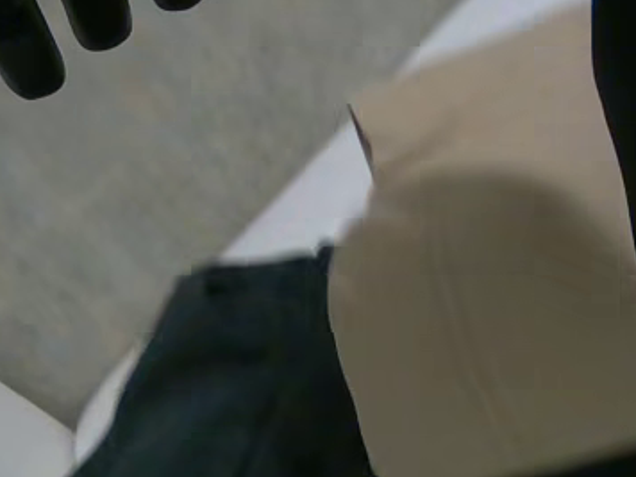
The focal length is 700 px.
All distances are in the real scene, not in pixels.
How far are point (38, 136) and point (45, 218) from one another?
2.62 inches

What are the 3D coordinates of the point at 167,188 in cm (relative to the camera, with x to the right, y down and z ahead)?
(-12.8, -4.2, 59.3)

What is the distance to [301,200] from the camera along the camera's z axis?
1.913ft

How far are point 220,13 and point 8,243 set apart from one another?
10.03 inches

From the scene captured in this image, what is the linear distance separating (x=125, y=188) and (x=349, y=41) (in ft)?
0.75

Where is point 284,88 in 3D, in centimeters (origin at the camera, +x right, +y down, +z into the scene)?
(-2.9, -12.9, 60.5)

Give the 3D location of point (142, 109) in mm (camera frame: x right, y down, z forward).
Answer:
(-144, -105, 571)

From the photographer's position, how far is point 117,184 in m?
0.58

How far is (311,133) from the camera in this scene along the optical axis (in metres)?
0.62

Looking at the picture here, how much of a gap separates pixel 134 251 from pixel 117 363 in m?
0.10

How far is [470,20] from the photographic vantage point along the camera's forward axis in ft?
1.94

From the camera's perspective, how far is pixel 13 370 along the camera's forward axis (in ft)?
1.93

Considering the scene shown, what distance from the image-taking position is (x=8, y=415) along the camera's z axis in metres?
0.54

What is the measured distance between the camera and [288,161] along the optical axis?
2.037 feet

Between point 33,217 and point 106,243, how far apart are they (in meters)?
0.06

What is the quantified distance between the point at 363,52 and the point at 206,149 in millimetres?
163

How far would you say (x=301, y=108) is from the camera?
24.16 inches

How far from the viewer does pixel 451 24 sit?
2.041ft
